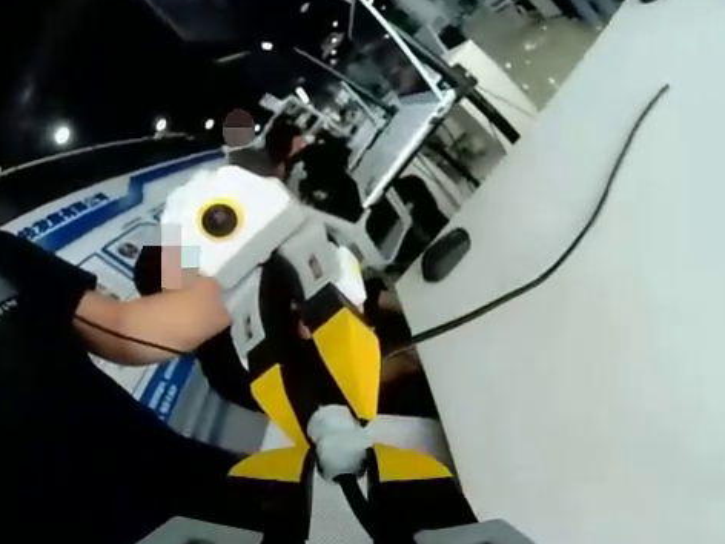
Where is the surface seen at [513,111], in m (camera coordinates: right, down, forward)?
(0.946, -0.984, 1.670)

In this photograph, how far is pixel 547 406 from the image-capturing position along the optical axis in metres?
0.232

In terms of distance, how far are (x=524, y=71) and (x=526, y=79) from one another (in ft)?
0.720

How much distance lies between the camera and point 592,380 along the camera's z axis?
0.209m

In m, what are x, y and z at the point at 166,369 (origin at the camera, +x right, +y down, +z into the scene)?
(-0.962, 0.479, 1.346)

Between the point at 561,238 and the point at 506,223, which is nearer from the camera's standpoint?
the point at 561,238

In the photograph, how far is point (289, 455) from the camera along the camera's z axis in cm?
8.9

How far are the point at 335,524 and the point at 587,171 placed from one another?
49.5cm

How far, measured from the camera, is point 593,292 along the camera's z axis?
9.98 inches

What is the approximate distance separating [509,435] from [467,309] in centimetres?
18.4

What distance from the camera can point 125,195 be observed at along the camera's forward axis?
1.911 meters

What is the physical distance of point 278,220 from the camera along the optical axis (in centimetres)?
18.2

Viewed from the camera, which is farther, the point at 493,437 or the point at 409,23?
the point at 409,23

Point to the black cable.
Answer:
(358, 501)

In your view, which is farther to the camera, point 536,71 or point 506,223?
point 536,71

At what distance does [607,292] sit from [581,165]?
0.667 ft

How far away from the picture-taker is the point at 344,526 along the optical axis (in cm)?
24.3

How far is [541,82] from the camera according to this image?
6.933ft
